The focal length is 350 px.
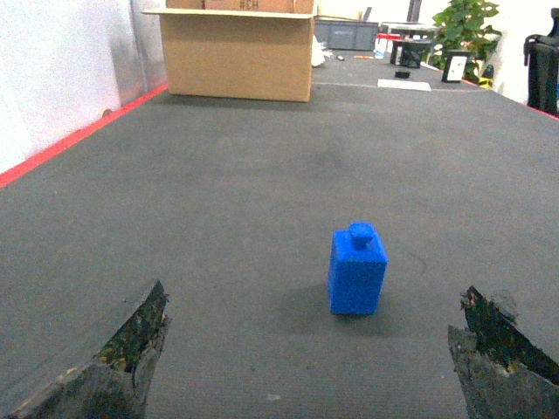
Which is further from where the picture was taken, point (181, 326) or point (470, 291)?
point (181, 326)

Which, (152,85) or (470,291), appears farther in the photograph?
(152,85)

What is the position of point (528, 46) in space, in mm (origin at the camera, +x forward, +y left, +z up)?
(1773, -1212, 875)

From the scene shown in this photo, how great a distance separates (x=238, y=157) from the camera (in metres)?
0.713

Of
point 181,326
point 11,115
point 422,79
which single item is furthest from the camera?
point 422,79

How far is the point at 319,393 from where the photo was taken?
0.288 m

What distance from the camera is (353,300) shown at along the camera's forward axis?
1.136 ft

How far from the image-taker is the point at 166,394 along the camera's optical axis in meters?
0.281

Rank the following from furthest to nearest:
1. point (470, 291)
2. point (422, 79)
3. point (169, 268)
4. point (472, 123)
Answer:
1. point (422, 79)
2. point (472, 123)
3. point (169, 268)
4. point (470, 291)

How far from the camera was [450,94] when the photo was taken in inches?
54.01

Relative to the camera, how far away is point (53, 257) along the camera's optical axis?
0.419 m

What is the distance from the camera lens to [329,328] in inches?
13.43

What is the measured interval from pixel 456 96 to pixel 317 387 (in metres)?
1.382

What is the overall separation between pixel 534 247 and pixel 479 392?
1.564ft

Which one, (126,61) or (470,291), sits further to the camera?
(126,61)

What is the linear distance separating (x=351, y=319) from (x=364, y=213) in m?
0.218

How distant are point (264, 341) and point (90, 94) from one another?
2.796ft

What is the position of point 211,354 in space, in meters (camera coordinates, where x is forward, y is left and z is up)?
(0.313, 0.068, -0.121)

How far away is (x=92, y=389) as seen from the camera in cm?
6.6

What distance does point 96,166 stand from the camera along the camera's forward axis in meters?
0.654

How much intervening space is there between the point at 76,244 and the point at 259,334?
0.274 m

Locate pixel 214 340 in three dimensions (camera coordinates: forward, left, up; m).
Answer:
(0.325, 0.068, -0.113)

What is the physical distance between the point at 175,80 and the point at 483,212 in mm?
985
